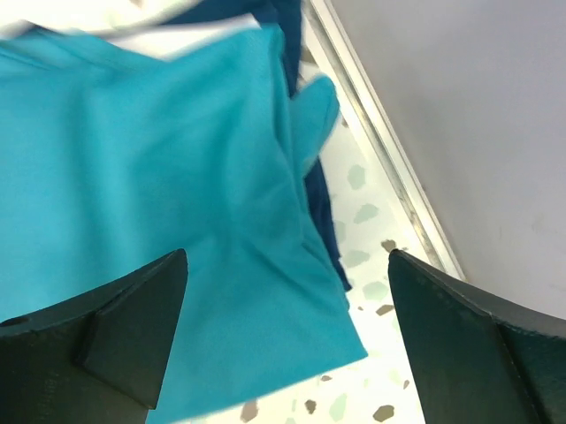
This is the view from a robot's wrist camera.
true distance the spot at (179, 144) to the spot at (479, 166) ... 19.1 centimetres
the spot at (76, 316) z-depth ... 7.8 centimetres
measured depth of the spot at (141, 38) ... 20.1 centimetres
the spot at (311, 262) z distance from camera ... 20.1 centimetres
